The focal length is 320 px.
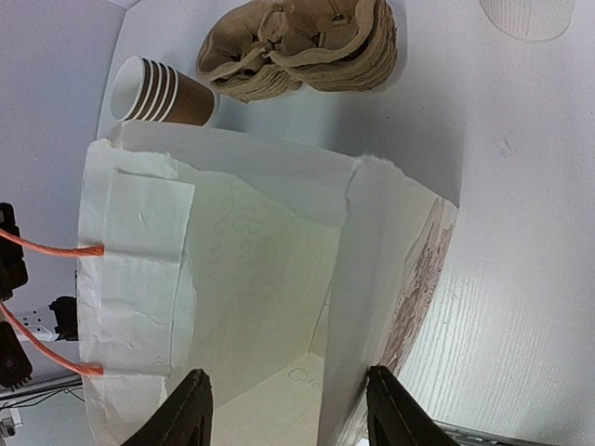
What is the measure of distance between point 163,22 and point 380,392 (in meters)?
0.743

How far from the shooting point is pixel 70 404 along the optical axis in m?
0.705

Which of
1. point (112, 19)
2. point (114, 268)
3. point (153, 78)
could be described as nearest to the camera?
point (114, 268)

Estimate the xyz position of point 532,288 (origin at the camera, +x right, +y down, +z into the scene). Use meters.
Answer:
(0.221, 0.059, 0.232)

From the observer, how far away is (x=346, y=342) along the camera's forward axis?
8.6cm

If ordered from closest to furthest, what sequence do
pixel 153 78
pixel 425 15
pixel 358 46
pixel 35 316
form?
pixel 358 46
pixel 425 15
pixel 153 78
pixel 35 316

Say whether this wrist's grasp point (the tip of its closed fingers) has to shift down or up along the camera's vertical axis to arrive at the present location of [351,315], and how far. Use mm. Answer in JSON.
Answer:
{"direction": "up", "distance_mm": 26}

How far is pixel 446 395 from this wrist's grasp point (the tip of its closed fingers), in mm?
272

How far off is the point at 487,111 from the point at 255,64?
231mm

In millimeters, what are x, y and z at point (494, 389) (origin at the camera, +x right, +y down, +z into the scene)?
(202, 166, 245)

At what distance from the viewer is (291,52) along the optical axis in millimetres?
275

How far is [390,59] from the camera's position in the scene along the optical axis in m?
0.252

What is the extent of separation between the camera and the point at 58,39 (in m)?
0.557

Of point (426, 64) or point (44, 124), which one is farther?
point (44, 124)

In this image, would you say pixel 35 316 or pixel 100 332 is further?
pixel 35 316

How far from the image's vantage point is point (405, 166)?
0.302m

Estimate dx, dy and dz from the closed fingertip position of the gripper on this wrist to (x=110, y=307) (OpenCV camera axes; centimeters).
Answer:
(-9.1, -1.0, 4.7)

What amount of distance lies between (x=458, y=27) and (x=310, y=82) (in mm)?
176

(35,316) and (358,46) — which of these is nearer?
(358,46)

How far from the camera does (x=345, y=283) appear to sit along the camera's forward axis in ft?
0.279

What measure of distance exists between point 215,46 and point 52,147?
57.4cm

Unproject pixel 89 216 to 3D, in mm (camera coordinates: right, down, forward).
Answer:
(-94, -4, 129)

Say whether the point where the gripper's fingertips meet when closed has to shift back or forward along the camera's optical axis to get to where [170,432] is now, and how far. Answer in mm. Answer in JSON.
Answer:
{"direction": "back", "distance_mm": 33}

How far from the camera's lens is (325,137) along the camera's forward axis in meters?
0.351

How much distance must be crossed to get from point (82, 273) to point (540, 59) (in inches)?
15.84

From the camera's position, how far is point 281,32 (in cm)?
26.7

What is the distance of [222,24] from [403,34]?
0.208 m
